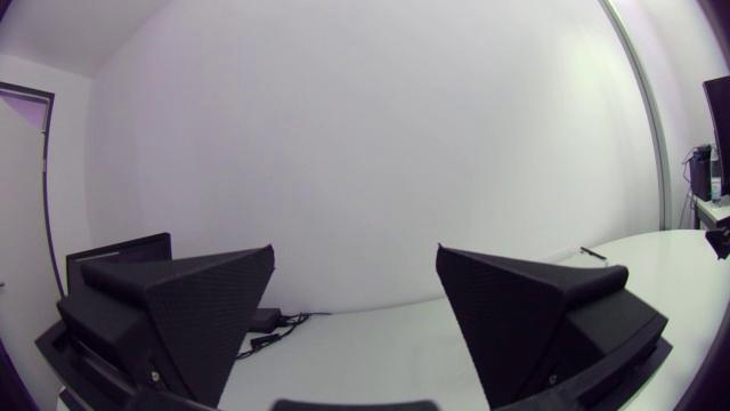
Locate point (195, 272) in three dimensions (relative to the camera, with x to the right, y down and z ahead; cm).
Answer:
(-4.0, 2.2, 5.4)

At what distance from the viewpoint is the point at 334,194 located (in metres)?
0.875

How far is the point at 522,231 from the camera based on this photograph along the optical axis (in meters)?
0.777

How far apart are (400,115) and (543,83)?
1.955 ft

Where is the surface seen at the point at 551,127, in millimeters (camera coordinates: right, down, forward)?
(737, -221, 744)

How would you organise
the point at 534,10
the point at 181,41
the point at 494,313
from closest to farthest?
the point at 494,313 < the point at 534,10 < the point at 181,41

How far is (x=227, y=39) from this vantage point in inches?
35.21

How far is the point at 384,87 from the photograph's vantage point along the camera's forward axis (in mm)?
828

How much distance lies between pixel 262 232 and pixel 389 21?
0.917 meters

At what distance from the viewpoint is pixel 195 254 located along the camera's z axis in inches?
38.57

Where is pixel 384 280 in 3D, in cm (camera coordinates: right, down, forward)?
(10.7, 32.7, 85.7)

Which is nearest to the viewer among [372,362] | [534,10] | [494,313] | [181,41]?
[494,313]

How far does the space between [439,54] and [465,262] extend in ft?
2.957

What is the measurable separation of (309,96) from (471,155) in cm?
59.4

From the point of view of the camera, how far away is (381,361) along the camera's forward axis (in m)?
0.537

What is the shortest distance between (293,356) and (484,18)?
1322 millimetres

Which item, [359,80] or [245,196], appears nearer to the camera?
[359,80]

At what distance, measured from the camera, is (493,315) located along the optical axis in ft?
0.201

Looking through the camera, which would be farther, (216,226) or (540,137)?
(216,226)

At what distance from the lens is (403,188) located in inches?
33.19

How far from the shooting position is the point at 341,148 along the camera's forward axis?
2.832 ft

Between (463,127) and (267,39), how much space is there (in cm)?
81.4

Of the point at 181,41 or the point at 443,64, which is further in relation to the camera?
the point at 181,41
